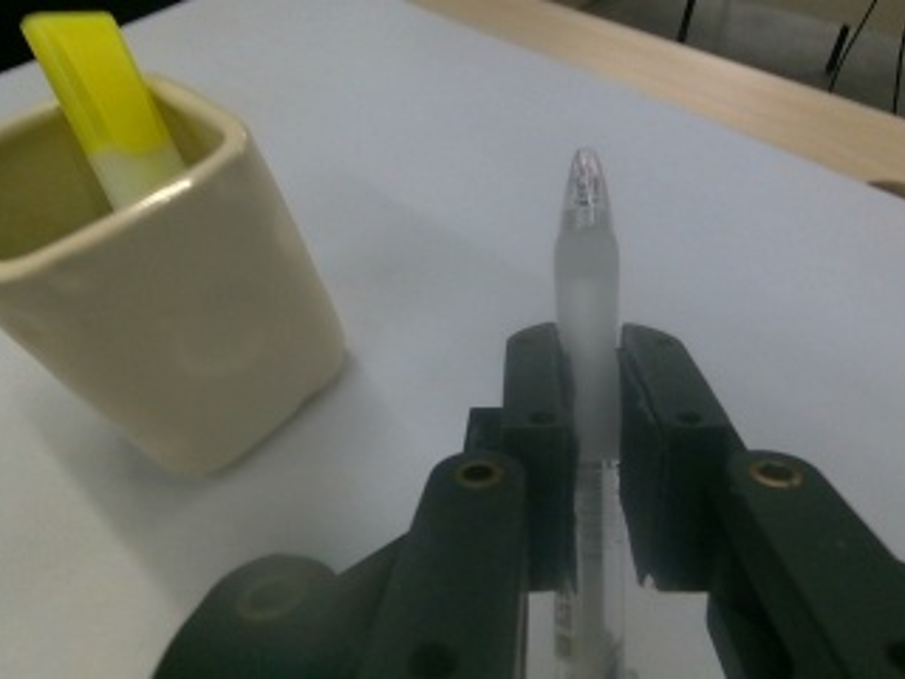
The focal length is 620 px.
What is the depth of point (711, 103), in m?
0.399
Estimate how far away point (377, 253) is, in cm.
29.6
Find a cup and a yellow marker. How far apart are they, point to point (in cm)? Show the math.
Cup: pixel (148, 309), depth ≈ 16.6 cm
Yellow marker: pixel (103, 97), depth ≈ 18.1 cm
Offset in the image plane ≈ 6.8 cm
Depth offset = 18.1 − 16.6 = 1.5 cm
Total distance = √(offset in the image plane² + depth offset²) = √(6.8² + 1.5²) = 7.0 cm
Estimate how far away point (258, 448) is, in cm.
23.2
